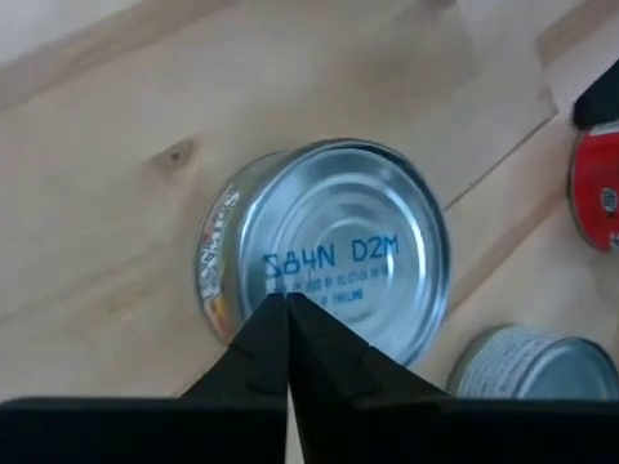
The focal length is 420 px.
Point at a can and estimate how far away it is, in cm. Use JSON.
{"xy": [613, 172], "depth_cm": 21.1}
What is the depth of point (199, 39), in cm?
14.1
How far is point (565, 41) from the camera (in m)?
0.23
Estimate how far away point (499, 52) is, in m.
0.20
